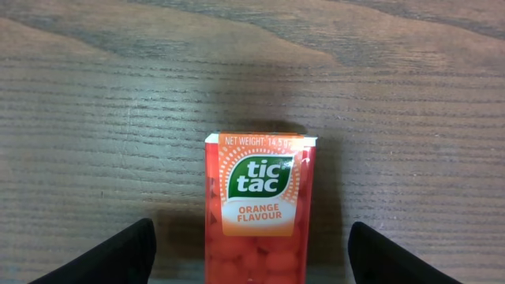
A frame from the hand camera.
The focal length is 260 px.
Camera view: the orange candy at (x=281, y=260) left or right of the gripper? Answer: right
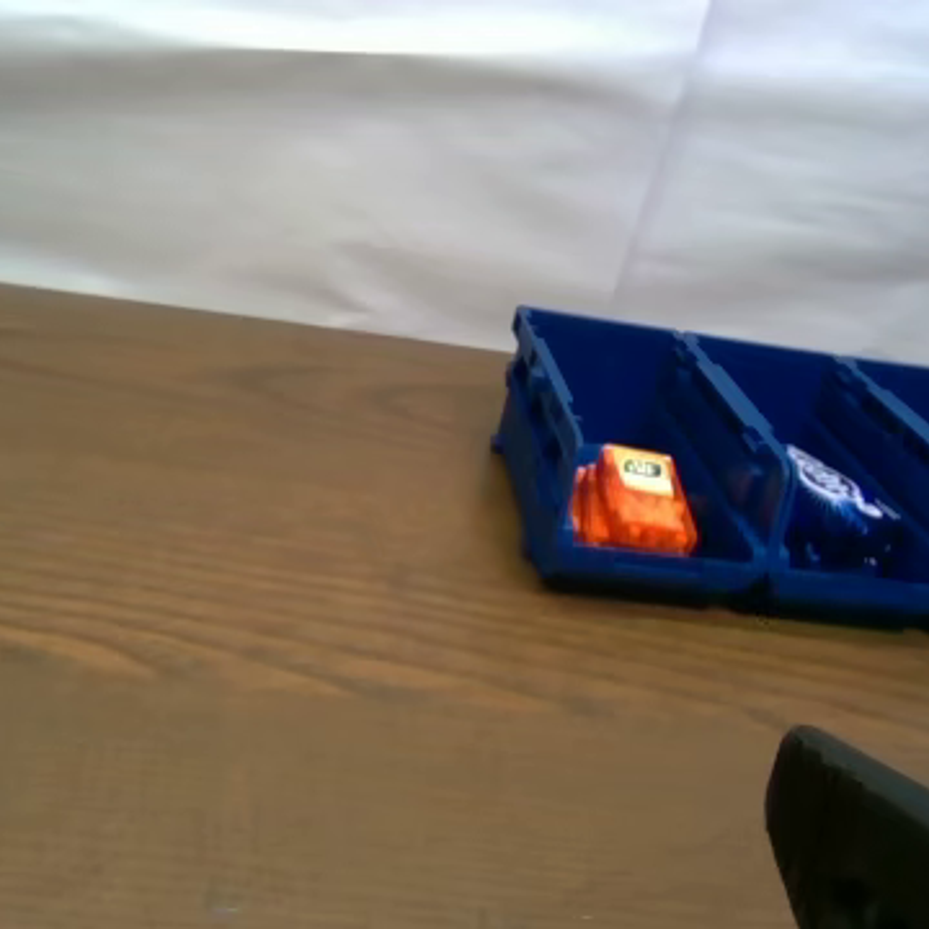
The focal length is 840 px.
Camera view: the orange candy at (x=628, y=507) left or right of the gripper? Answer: right
